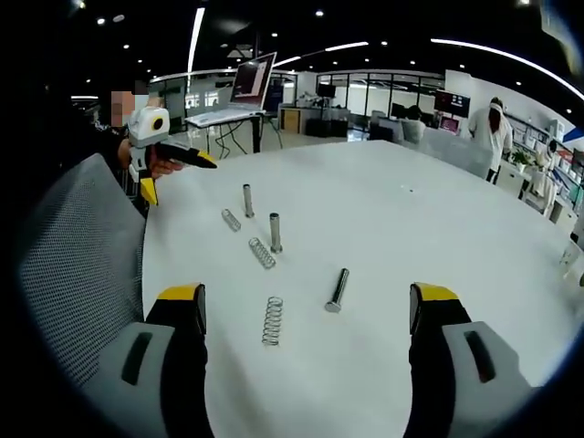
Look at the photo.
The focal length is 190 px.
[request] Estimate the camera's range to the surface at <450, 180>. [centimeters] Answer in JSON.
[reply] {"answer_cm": 65.6}
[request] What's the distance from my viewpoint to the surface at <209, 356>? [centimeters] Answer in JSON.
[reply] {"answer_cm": 13.2}
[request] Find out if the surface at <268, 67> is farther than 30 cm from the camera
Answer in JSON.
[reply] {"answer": true}
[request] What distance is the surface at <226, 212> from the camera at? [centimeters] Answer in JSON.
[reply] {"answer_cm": 37.1}
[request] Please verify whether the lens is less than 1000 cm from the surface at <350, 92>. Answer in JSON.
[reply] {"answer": true}
